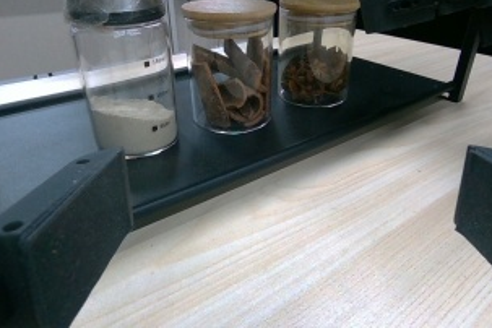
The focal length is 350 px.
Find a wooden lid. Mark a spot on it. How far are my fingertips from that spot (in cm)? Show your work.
Where the fingertips would meet: pixel (294, 156), depth ≈ 11.4 cm
Wooden lid: pixel (242, 10), depth ≈ 23.3 cm
Ahead = object depth - fingertip depth = 23.3 - 11.4 = 11.9 cm
Right of the fingertips ≈ -2.4 cm
Down from the fingertips ≈ -8.9 cm
Distance = √(ahead² + right² + down²) = √(11.9² + (-2.4)² + (-8.9)²) = 15.1 cm
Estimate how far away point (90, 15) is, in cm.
18.8
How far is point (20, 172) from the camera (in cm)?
21.5
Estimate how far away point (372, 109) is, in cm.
30.6
